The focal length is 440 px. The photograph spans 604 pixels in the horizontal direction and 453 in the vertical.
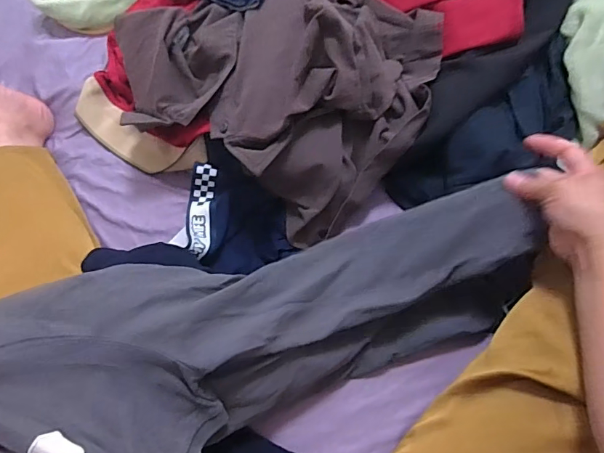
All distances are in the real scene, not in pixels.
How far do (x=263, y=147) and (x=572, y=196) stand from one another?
30.3cm

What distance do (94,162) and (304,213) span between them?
29.6cm

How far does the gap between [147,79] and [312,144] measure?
8.95 inches

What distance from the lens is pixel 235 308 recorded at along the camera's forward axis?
42.9cm

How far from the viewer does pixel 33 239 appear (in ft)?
1.598

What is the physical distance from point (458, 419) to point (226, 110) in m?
0.407

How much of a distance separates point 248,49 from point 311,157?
0.475ft

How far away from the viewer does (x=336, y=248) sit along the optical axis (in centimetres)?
50.5

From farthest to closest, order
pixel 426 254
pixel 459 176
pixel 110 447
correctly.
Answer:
pixel 459 176 > pixel 426 254 > pixel 110 447

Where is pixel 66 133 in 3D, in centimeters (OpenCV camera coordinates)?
(-33.7, -13.3, 60.2)

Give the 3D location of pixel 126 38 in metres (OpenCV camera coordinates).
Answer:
(-0.223, -0.238, 0.546)

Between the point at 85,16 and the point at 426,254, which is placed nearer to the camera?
the point at 426,254

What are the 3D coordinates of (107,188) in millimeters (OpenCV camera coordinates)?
(-262, -51, 572)

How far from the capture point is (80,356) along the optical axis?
0.363 meters

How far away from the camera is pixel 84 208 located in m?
0.557

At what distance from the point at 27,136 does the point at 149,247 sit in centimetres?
27.0

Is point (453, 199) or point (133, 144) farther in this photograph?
point (133, 144)

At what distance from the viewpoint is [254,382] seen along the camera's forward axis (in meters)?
0.437

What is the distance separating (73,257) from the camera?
0.482 metres

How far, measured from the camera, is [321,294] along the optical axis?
477 millimetres

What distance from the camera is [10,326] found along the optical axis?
0.359 metres

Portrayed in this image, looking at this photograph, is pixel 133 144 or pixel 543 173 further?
pixel 133 144

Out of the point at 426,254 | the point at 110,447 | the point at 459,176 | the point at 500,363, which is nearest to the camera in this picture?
the point at 110,447
